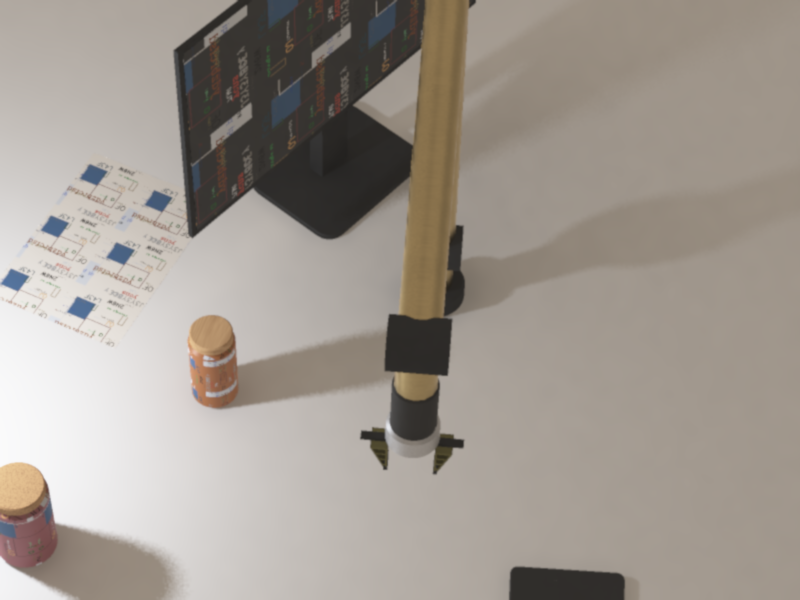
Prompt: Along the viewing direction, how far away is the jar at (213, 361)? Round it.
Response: 325 centimeters

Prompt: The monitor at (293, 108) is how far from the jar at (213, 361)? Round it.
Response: 38 centimeters

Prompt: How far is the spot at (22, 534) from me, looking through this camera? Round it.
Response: 311 centimeters

